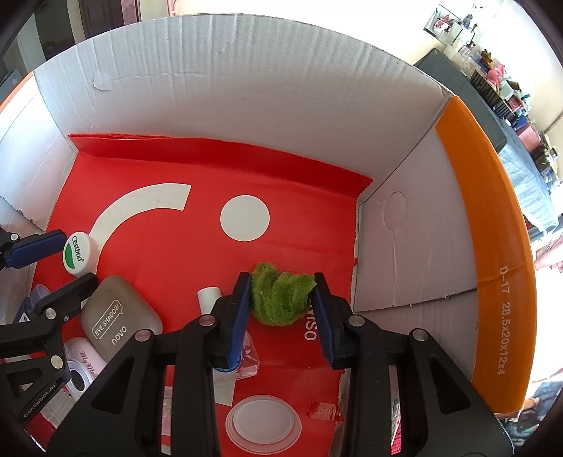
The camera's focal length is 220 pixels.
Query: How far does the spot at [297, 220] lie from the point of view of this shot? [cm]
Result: 14.0 cm.
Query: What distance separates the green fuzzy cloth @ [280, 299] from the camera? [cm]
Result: Somewhere near 9.8 cm.
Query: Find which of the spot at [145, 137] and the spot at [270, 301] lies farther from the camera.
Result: It would be the spot at [145, 137].
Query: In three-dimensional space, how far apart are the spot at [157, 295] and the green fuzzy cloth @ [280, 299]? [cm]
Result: About 7.5 cm, straight-line.
